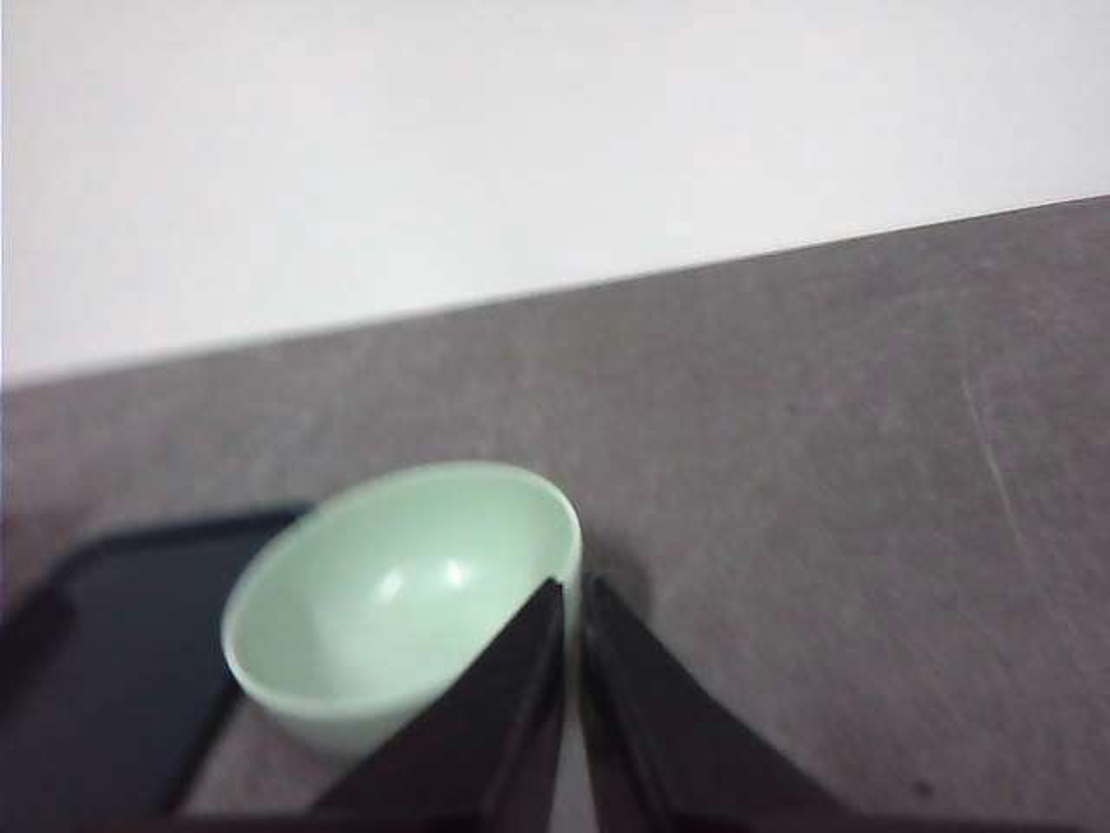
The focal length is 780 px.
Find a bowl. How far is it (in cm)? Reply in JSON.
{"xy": [372, 603], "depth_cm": 30.9}
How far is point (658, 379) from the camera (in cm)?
52.6
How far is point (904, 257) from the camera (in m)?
0.628
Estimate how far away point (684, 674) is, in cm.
9.3
